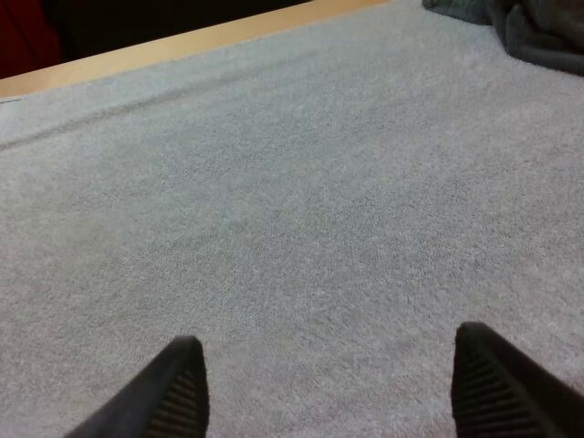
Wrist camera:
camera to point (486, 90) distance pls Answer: 0.39 m.
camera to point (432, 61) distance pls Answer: 0.41 m.
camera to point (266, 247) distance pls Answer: 0.32 m.
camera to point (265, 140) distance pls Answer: 0.37 m.
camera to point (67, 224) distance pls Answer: 0.34 m.
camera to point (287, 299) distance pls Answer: 0.30 m.
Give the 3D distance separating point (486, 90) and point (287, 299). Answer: 0.21 m.
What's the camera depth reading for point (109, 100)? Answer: 0.41 m.
